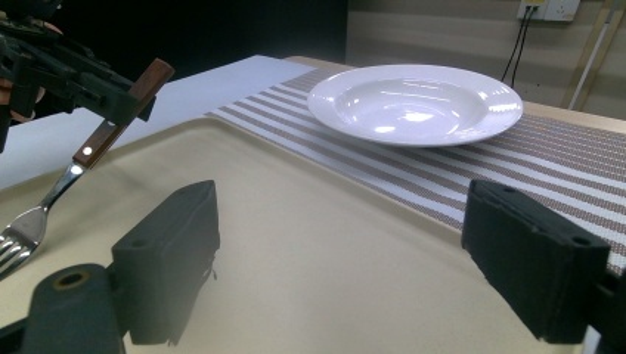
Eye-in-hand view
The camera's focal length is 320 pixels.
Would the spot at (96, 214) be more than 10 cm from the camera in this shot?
Yes.
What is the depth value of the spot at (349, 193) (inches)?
9.9 in.
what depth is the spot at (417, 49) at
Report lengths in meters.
1.491 m.
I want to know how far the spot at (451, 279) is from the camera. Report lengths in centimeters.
18.5 cm.
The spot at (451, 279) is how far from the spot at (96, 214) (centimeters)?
26.5 cm.
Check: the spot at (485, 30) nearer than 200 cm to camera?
Yes.
